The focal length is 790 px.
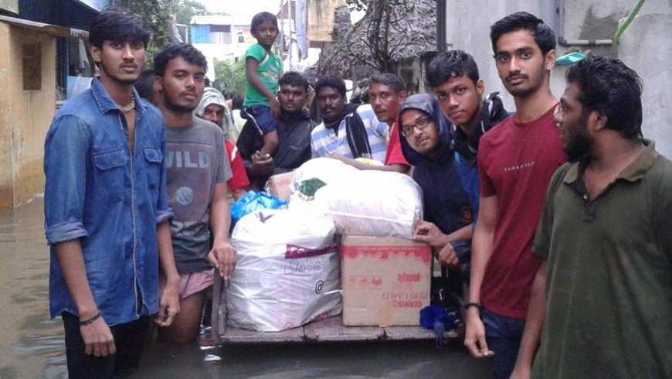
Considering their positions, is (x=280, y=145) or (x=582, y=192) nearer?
(x=582, y=192)

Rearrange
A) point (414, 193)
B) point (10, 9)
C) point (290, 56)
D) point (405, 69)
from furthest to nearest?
point (290, 56) → point (405, 69) → point (10, 9) → point (414, 193)

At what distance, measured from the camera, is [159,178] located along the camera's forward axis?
3498 millimetres

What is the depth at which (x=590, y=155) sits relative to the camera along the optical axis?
7.32ft

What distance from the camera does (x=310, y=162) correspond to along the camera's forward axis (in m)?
4.93

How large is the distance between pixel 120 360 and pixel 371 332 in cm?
131

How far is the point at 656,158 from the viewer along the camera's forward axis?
6.98ft

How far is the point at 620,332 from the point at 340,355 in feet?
8.16

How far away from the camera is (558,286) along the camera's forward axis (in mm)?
2285

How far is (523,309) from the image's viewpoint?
10.0 ft

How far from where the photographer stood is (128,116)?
3.30 metres

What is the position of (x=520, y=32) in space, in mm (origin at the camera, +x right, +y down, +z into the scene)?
(719, -611, 3070)

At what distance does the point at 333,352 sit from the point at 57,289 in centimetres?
187

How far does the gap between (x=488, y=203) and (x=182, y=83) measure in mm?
1907

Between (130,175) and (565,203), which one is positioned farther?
(130,175)

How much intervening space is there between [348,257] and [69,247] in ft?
5.72

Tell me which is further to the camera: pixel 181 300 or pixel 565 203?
pixel 181 300

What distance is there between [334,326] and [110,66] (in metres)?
1.96

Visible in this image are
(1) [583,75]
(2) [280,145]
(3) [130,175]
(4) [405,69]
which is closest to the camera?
(1) [583,75]

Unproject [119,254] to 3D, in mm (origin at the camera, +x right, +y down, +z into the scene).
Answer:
(-860, 256, 3139)

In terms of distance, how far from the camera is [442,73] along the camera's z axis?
3.61 m

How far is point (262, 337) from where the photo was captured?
419cm

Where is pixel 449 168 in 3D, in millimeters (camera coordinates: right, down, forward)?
(604, -113, 4219)
